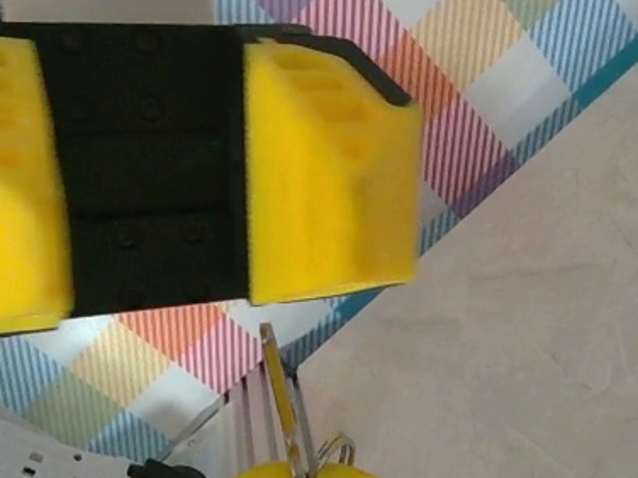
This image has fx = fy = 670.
**How far off is the surface at (102,146) from whoever took this picture?
Options: 6 centimeters | 15 centimeters | 24 centimeters | 10 centimeters**
15 centimeters

**If you measured straight from the surface at (402,387) to the surface at (543,289) with a ruler, what would you get?
Options: 14 centimeters | 7 centimeters**
14 centimeters

**The surface at (26,355) — depth?
Options: 147 centimeters | 104 centimeters | 74 centimeters | 52 centimeters**
74 centimeters

**I want the one farther from the camera, the surface at (637,329) or the surface at (402,387).
Options: the surface at (637,329) | the surface at (402,387)**
the surface at (402,387)

**ok so the surface at (543,289) and the surface at (516,460), which one is further away from the camera in this shot
Options: the surface at (543,289) | the surface at (516,460)**
the surface at (543,289)

